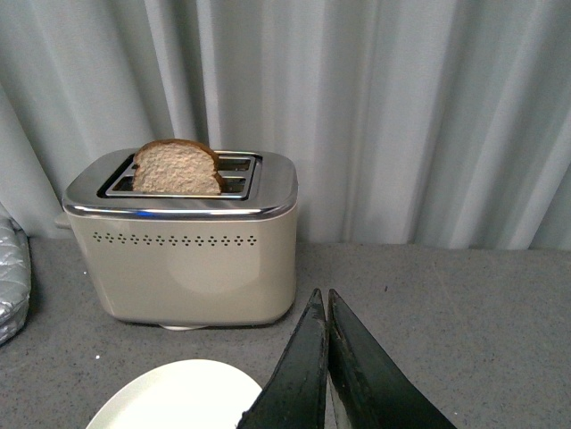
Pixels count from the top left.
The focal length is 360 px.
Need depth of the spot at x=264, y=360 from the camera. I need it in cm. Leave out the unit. 41.6
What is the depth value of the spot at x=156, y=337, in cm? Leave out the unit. 44.1
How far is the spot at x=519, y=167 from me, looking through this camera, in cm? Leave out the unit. 55.8
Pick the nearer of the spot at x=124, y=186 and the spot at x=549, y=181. spot at x=124, y=186
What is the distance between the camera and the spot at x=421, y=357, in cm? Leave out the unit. 41.9
